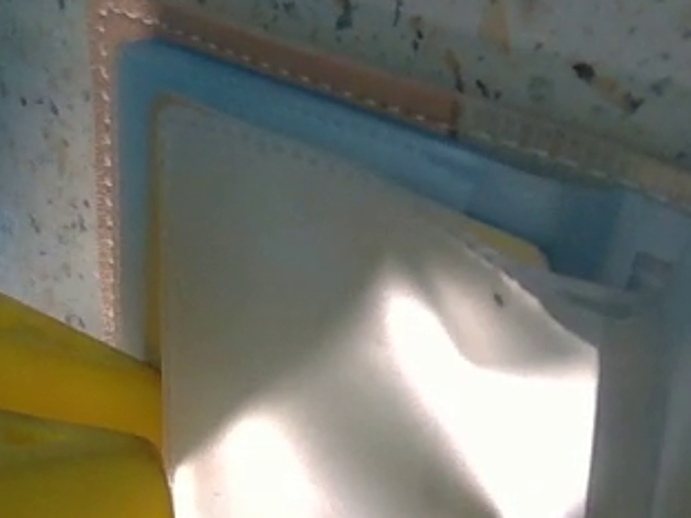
**Looking at this photo, what's the depth of the surface at <122, 18>? Tell me briefly.**
About 12.3 centimeters.

**Is the surface at <388, 328> further away from the camera than the surface at <120, 348>?**
no

**Looking at this photo, what's the depth of the surface at <585, 397>? Tell me briefly.**
7.3 centimeters from the camera.

**Could you estimate how far the surface at <200, 240> is from the camera? Answer in a sentence.**
The surface at <200, 240> sits about 10.3 centimeters away.

**If you measured straight from the surface at <158, 302> to the surface at <122, 18> with a ruler, what would you get? Tell me briefly.**
About 3.9 centimeters.

